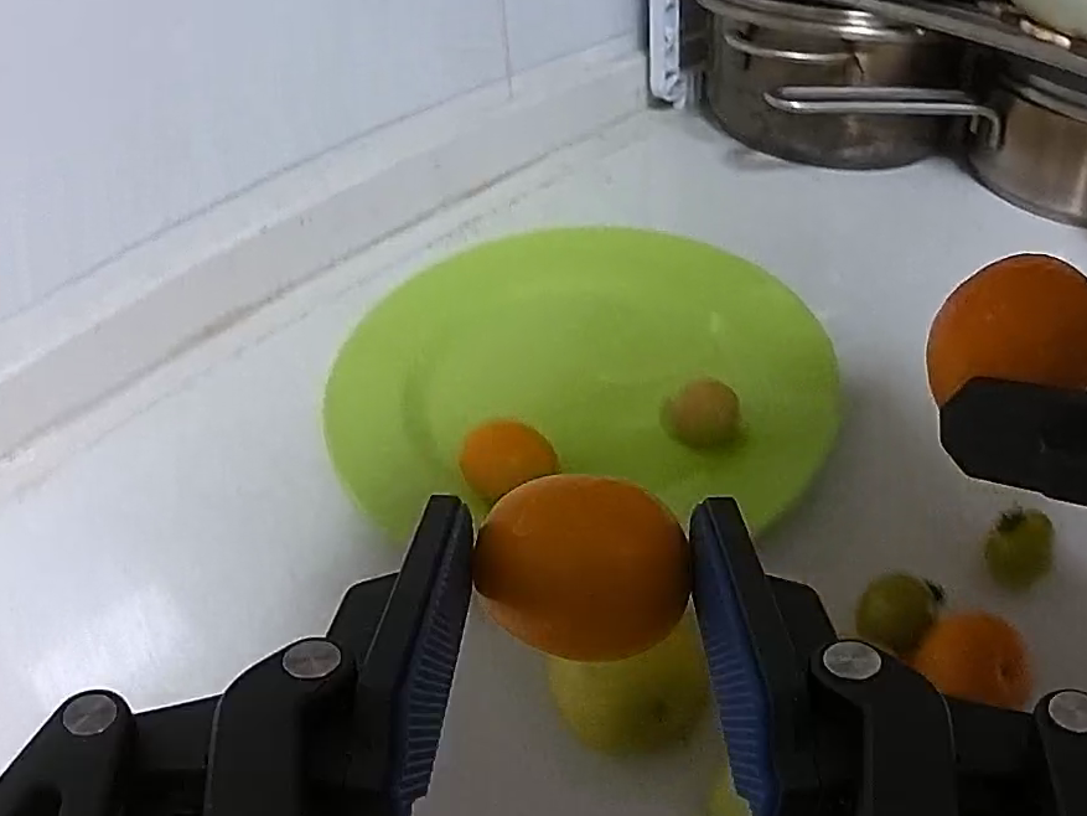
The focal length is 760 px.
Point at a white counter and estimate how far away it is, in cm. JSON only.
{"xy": [218, 478], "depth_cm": 31.1}
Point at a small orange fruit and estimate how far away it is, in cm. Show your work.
Position in the image: (506, 458)
Edges: (463, 477), (545, 435)
Span in the image = √((545 − 463)² + (477 − 435)²) = 92 px
True span ≈ 3.4 cm
Depth = focal length × true span ÷ span in the image = 760 × 3.4 ÷ 92 = 28.1 cm
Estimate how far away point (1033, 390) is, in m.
0.113
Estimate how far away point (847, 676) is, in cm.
7.3
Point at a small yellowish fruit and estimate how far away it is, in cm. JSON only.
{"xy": [703, 413], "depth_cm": 29.5}
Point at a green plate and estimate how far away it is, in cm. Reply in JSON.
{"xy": [715, 285], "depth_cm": 37.7}
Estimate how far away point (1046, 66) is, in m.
0.400
